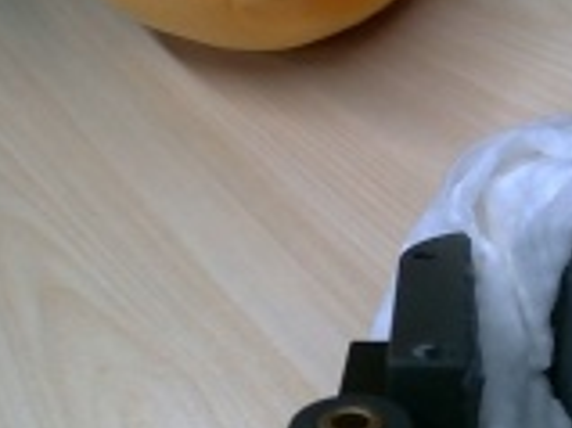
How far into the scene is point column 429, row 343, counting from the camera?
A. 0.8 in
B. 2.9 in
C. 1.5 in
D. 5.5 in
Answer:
B
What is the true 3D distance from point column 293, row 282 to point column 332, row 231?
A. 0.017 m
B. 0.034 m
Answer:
A
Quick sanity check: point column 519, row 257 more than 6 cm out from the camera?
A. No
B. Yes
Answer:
B
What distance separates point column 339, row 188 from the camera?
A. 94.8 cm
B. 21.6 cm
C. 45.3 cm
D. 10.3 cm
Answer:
B
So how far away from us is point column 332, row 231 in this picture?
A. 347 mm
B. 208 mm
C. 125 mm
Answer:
B
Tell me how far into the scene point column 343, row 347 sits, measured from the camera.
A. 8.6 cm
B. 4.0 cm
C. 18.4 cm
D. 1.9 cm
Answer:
C
